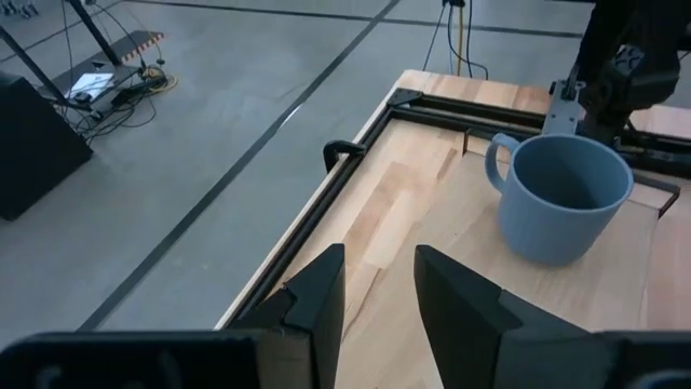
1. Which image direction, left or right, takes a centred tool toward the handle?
Right
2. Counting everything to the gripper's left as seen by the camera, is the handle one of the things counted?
No
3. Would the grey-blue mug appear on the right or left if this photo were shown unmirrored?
Right
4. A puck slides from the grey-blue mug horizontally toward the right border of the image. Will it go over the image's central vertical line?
No
